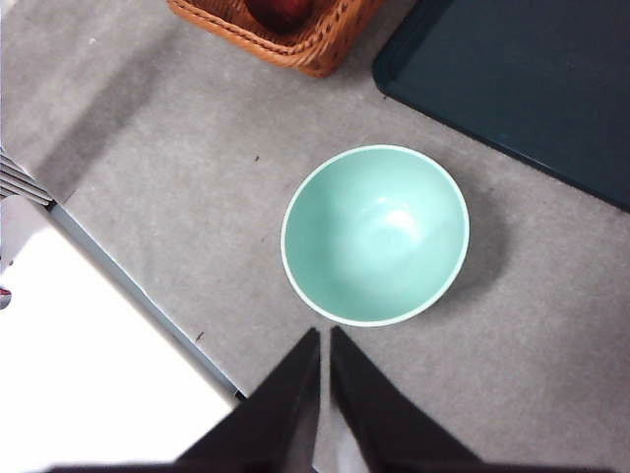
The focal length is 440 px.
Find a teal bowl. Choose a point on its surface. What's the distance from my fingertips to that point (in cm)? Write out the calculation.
Where the fingertips would meet: at (326, 341), depth ≈ 12.3 cm
Teal bowl: at (376, 235), depth ≈ 33.5 cm
Forward = object depth − fingertip depth = 33.5 − 12.3 = 21.2 cm
Right of the fingertips ≈ 4.0 cm
Down from the fingertips ≈ -3.0 cm
Total distance = √(forward² + right² + down²) = √(21.2² + 4.0² + (-3.0)²) = 21.8 cm
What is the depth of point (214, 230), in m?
0.386
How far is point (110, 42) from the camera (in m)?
0.516
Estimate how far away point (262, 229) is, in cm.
37.1
